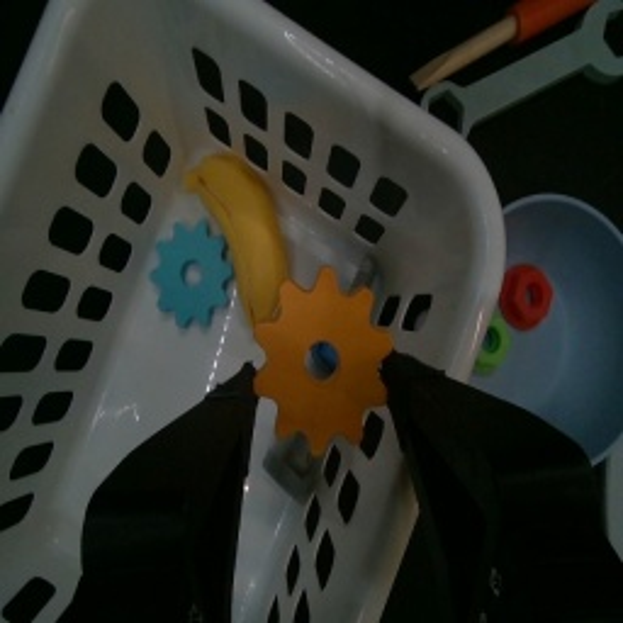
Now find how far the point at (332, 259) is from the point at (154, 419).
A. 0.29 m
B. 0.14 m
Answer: B
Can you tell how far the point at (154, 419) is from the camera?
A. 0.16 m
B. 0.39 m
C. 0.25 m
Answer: C
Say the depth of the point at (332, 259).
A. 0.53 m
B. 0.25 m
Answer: B
